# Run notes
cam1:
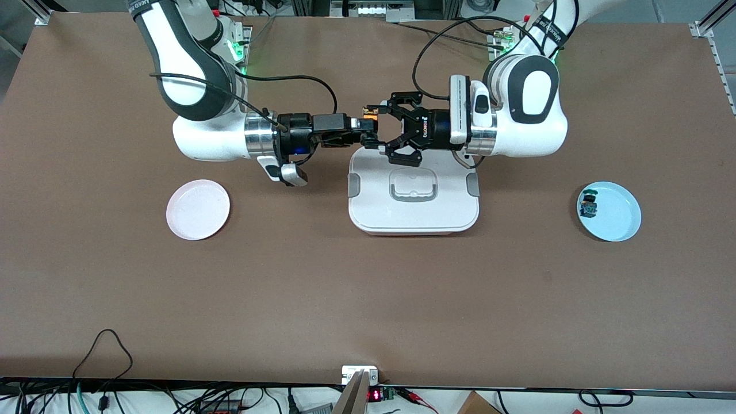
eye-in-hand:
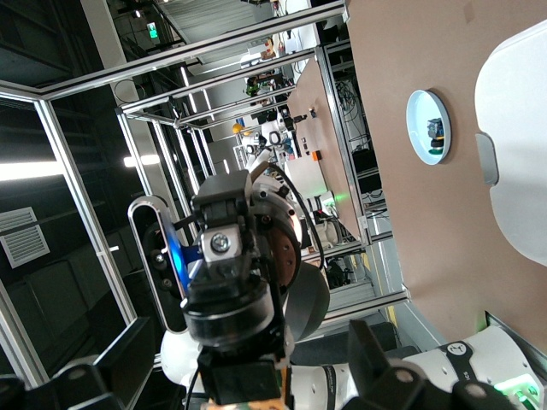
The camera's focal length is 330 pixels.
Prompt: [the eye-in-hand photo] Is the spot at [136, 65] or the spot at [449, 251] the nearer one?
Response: spot at [449, 251]

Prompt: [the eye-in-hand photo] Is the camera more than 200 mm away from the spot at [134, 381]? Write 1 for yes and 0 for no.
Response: 0

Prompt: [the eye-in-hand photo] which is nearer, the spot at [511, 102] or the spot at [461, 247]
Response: spot at [511, 102]

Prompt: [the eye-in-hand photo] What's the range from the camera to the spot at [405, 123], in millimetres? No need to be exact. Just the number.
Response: 948

